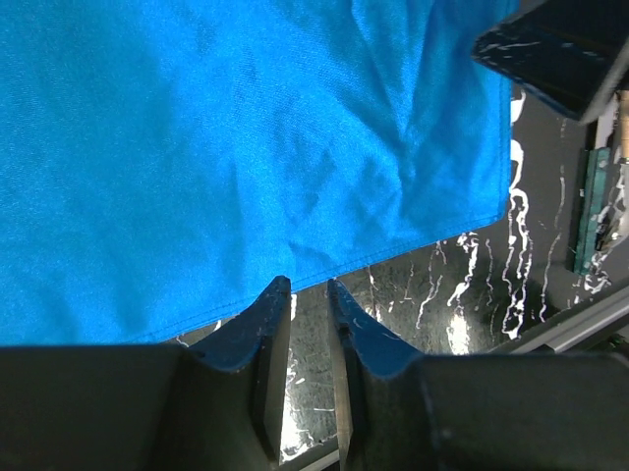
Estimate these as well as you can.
What's the range from the camera to pixel <473, 272>? about 28.7 cm
Tell me the distance between the camera and pixel <147, 176>. about 16.9 cm
Is pixel <184, 51> more than 20 cm from where the picture was taken? nope
please estimate depth for pixel <519, 143> about 26.3 cm
